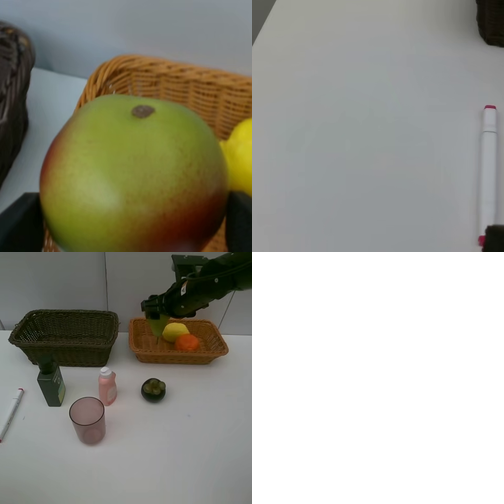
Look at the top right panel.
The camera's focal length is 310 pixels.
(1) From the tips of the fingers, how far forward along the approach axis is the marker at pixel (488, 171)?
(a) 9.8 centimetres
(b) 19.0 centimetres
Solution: (b) 19.0 centimetres
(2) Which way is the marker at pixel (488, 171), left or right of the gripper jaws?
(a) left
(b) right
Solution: (b) right
